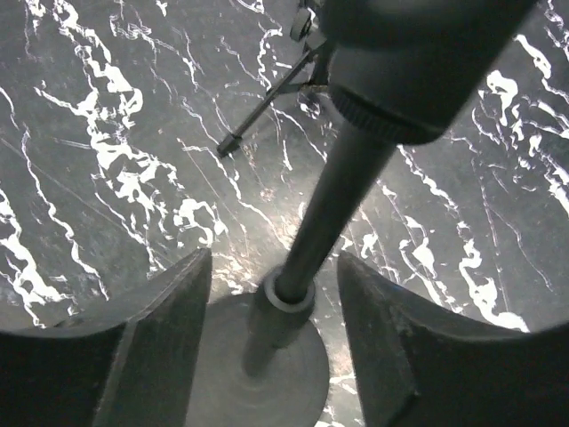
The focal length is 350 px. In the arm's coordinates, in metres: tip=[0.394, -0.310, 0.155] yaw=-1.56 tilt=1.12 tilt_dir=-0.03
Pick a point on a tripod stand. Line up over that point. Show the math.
Tripod stand: pixel (316, 52)
Where the gripper would land: (273, 258)
Error right in the image ~ 0.033 m
Error up in the image ~ 0.153 m
Image right, in the arm's axes = (cos(yaw), sin(yaw)) = (cos(-1.56), sin(-1.56)) = (0.011, -1.000)
Image up, in the arm's axes = (-sin(yaw), cos(yaw)) = (1.000, 0.011)
Move = error right * image right + error up * image up = 0.033 * (0.011, -1.000) + 0.153 * (1.000, 0.011) = (0.153, -0.031) m
Goal = tip + move = (0.394, -0.310) + (0.153, -0.031) = (0.547, -0.341) m
Length of the move = sqrt(0.153**2 + (-0.031)**2) = 0.156 m
Lined up already (within 0.02 m)? 0.156 >= 0.02, so no
